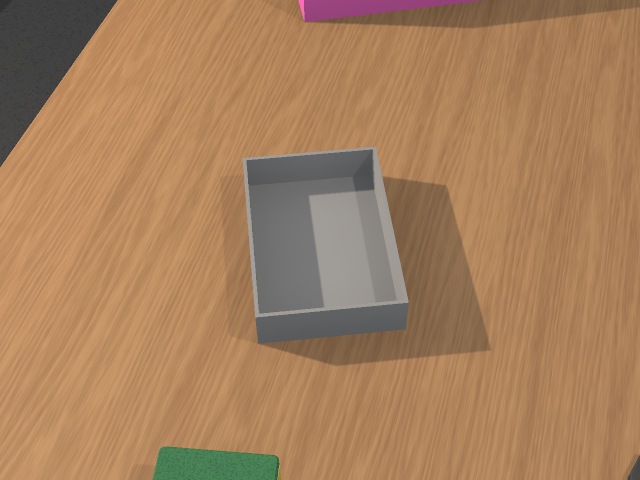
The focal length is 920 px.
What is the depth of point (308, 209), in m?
0.643
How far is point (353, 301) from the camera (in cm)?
59.3
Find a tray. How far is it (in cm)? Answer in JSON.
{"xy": [322, 246], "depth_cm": 62.2}
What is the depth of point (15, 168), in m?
0.676
